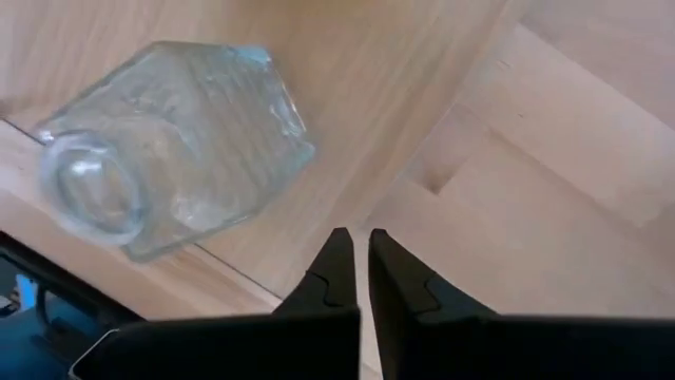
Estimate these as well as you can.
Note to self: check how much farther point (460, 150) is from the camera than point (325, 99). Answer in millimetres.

I'd say 38 mm.

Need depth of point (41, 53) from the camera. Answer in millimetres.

Estimated at 174 mm.

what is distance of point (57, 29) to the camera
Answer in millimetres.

It's about 167 mm away.

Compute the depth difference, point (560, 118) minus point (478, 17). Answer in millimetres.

Around 46 mm deeper.

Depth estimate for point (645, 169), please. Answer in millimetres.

It's 179 mm away.

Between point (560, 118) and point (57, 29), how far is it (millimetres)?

Best guess: 260 mm.

